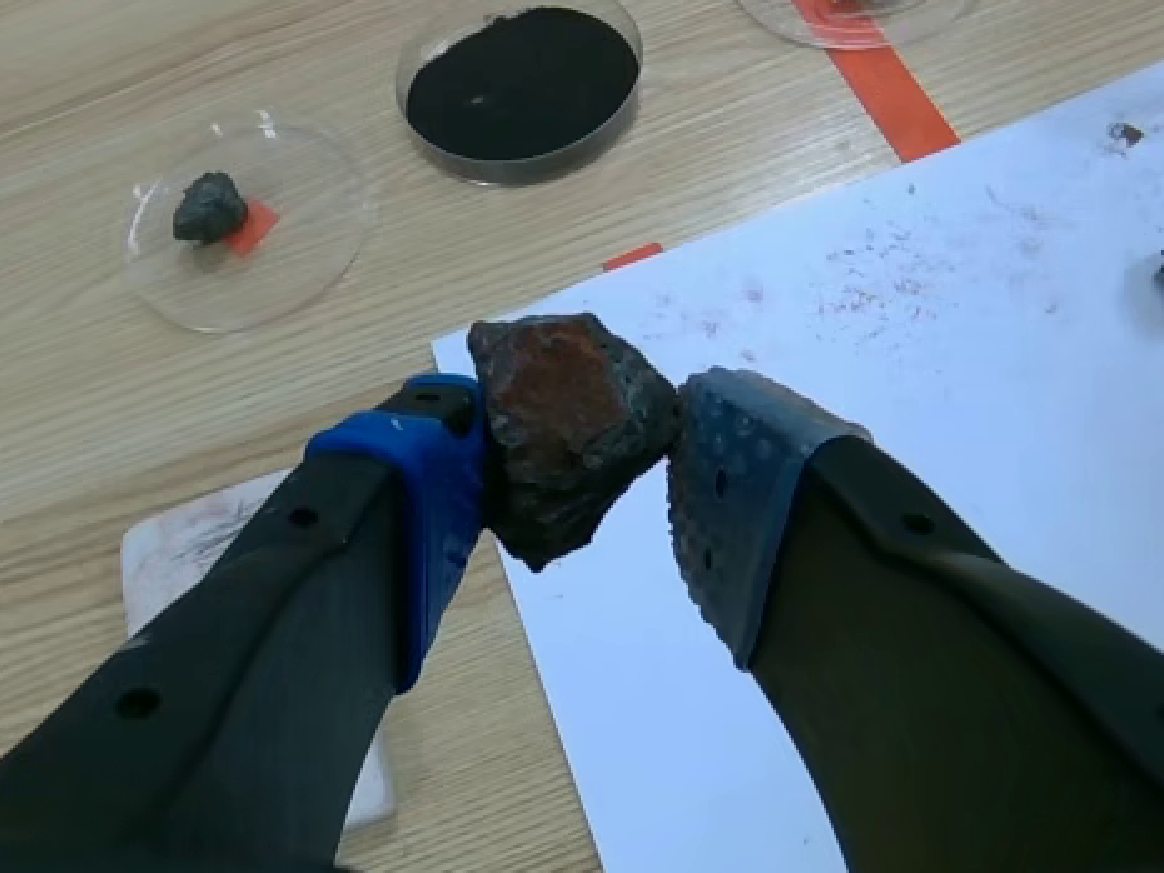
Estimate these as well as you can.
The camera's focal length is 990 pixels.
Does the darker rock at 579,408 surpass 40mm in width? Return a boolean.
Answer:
false
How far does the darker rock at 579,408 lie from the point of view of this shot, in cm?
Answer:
12.6cm
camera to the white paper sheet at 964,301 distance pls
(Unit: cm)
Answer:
29.1cm
